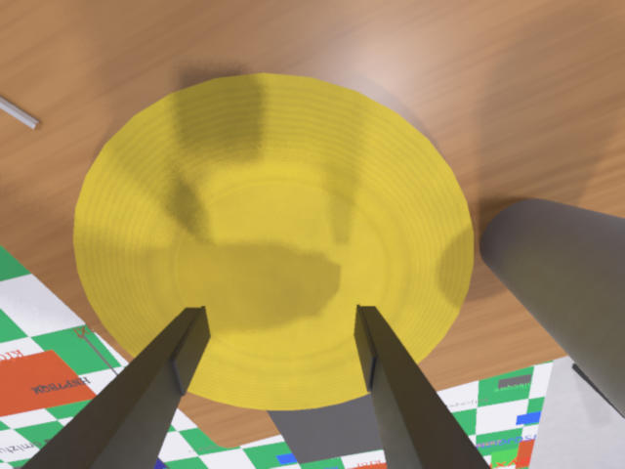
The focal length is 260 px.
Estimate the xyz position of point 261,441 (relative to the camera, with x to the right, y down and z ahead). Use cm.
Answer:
(-4.8, 19.4, 24.2)

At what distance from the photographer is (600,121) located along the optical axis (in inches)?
4.97

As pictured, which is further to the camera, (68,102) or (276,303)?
(276,303)

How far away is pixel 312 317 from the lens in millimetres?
170

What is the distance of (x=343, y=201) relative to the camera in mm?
136

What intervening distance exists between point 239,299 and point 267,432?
15.4 centimetres

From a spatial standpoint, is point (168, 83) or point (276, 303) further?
point (276, 303)

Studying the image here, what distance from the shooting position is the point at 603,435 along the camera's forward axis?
5.214 feet

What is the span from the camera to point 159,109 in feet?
0.346

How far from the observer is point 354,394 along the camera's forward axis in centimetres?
18.9

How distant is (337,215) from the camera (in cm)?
13.9

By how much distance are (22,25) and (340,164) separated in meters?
0.141

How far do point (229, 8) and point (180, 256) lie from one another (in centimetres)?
12.0

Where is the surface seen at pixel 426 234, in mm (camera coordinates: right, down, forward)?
(60, 0, 137)

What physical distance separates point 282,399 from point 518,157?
21.4 cm

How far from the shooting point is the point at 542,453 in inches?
65.58
